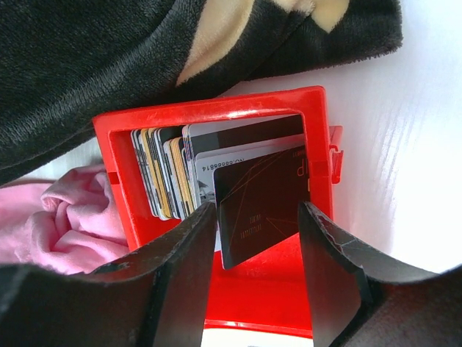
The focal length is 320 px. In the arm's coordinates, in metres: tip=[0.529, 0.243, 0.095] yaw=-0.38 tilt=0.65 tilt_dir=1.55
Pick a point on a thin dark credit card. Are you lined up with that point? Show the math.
Thin dark credit card: pixel (260, 184)
Where the gripper would land if it went straight down: (259, 202)
Error right in the picture ≈ 0.000 m
Error up in the picture ≈ 0.009 m
Picture right, in the arm's axes = (cos(yaw), sin(yaw)) = (cos(-0.38), sin(-0.38)) = (0.929, -0.371)
Picture up, in the arm's axes = (-sin(yaw), cos(yaw)) = (0.371, 0.929)
Move = error right · picture right + error up · picture up = 0.000 · (0.929, -0.371) + 0.009 · (0.371, 0.929) = (0.003, 0.008) m
Target = tip + move = (0.529, 0.243) + (0.003, 0.008) = (0.532, 0.251) m
Distance to move = √(0.003² + 0.008²) = 0.009 m
Lined up (within 0.02 m)? 0.009 < 0.02, so yes
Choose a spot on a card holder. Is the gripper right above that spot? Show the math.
Card holder: pixel (258, 302)
Where the gripper would land if it went straight down: (259, 202)
Error right in the picture ≈ -0.016 m
Error up in the picture ≈ -0.103 m
Picture right, in the arm's axes = (cos(yaw), sin(yaw)) = (cos(-0.38), sin(-0.38)) = (0.929, -0.371)
Picture up, in the arm's axes = (-sin(yaw), cos(yaw)) = (0.371, 0.929)
Move = error right · picture right + error up · picture up = -0.016 · (0.929, -0.371) + (-0.103) · (0.371, 0.929) = (-0.053, -0.090) m
Target = tip + move = (0.529, 0.243) + (-0.053, -0.090) = (0.476, 0.153) m
Distance to move = √((-0.053)² + (-0.090)²) = 0.104 m
Lined up (within 0.02 m)? 0.104 ≥ 0.02, so no
